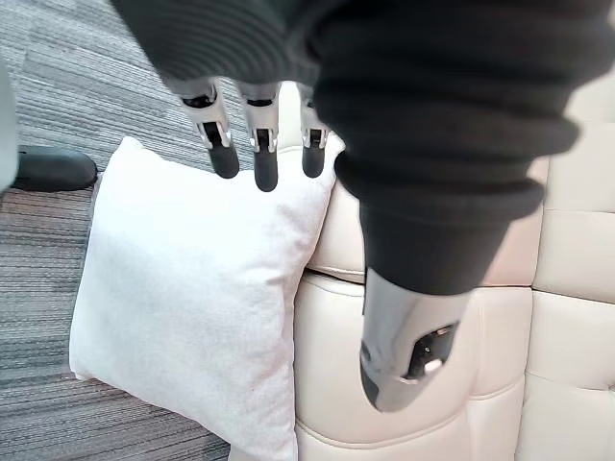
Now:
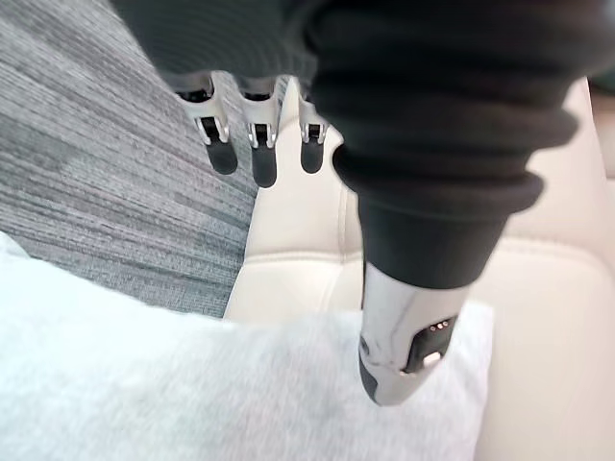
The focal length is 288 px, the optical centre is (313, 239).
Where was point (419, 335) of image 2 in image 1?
on the gripper
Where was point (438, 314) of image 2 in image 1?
on the gripper
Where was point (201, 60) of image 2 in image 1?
on the gripper
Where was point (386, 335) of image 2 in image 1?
on the gripper
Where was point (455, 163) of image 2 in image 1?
on the gripper
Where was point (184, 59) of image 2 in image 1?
on the gripper
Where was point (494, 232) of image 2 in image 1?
on the gripper
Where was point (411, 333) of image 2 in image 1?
on the gripper
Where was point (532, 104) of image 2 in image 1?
on the gripper
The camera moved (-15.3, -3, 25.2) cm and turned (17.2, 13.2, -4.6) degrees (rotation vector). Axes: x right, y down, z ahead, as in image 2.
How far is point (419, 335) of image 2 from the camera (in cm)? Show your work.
Match in image 1: it moves with the camera, so can't triangulate
Depth ≈ 7.0 cm
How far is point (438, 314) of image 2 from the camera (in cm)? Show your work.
Match in image 1: it moves with the camera, so can't triangulate
Depth ≈ 6.7 cm
